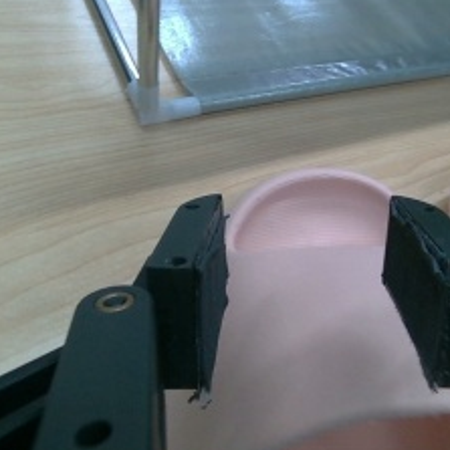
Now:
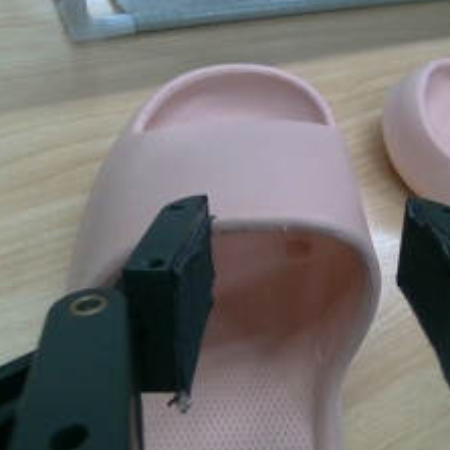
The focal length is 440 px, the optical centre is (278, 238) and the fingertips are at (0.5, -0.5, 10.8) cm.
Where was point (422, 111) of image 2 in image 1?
out of view
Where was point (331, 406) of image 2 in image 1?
out of view
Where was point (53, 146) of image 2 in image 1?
[129, 242]
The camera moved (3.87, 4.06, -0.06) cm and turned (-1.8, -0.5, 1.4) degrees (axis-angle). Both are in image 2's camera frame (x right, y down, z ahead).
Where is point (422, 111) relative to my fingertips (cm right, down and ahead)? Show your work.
In image 1: out of view, so can't triangulate
Depth ≈ 21.0 cm
Right of the camera = (x − centre x) × depth / focal length = (422 − 278) × 21.0 / 440 = 6.9 cm
Down from the camera = (y − centre y) × depth / focal length = (111 − 238) × 21.0 / 440 = -6.1 cm
Offset = (right, down, depth) − fingertips = (6.9, -6.1, 21.0) − (0.5, -0.5, 10.8) = (6.4, -5.6, 10.2) cm
Between the fingers? no
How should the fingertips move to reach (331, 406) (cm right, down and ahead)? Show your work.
In image 1: out of view, so can't triangulate
Depth ≈ 16.4 cm
Right of the camera = (x − centre x) × depth / focal length = (331 − 278) × 16.4 / 440 = 2.0 cm
Down from the camera = (y − centre y) × depth / focal length = (406 − 238) × 16.4 / 440 = 6.3 cm
Offset = (right, down, depth) − fingertips = (2.0, 6.3, 16.4) − (0.5, -0.5, 10.8) = (1.5, 6.8, 5.6) cm
Between the fingers? no
